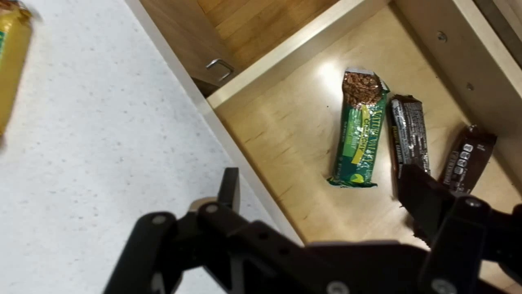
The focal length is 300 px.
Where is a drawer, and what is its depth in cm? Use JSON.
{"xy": [298, 49], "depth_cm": 27.3}
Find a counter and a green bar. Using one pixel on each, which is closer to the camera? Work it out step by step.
Counter: at (114, 122), depth ≈ 23.2 cm
Green bar: at (358, 130), depth ≈ 32.9 cm
Comparison: 23.2 < 32.9
Closer to the camera: counter
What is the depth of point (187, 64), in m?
0.338
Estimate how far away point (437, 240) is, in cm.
8.6
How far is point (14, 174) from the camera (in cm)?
25.1
